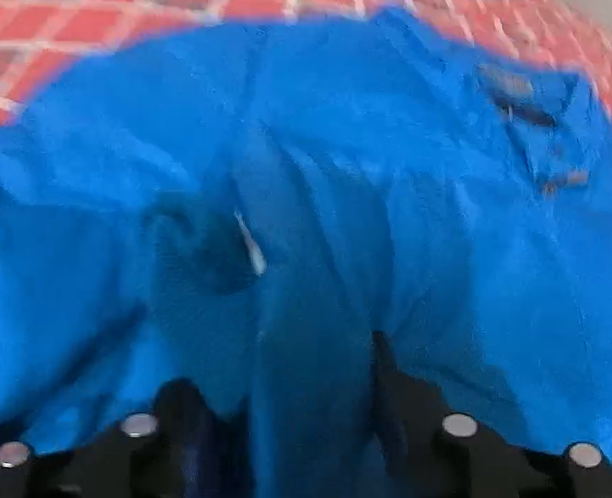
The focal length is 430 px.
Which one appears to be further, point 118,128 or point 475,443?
point 118,128

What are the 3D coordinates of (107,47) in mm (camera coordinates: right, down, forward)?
(-108, -109, 200)

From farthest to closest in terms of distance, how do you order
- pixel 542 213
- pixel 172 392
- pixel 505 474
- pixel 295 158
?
pixel 542 213 > pixel 295 158 > pixel 172 392 > pixel 505 474

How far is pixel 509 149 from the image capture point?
0.662 feet

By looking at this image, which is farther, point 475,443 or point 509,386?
point 509,386

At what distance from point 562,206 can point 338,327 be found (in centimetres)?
15.4

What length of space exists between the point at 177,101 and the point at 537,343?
0.164m

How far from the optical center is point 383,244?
145mm

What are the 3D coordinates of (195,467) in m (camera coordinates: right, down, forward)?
(-0.020, 0.040, 0.071)

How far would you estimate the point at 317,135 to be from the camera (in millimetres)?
166

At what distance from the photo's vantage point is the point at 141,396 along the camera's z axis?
10.1cm

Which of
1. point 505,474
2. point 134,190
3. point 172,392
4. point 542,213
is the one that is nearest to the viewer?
point 505,474

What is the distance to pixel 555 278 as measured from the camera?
16.0 cm

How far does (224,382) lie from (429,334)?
0.070 metres

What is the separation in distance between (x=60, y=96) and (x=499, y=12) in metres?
0.405

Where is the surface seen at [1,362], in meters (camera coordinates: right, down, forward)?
(-0.071, 0.027, 0.080)

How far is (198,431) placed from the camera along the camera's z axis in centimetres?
8.0

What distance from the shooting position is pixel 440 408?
87 mm

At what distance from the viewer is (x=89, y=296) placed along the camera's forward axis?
10.2cm

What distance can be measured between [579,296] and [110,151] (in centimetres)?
19.4

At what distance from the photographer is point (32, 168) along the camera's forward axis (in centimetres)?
12.5

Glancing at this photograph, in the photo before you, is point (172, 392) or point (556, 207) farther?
point (556, 207)

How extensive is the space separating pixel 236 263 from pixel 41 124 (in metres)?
0.090
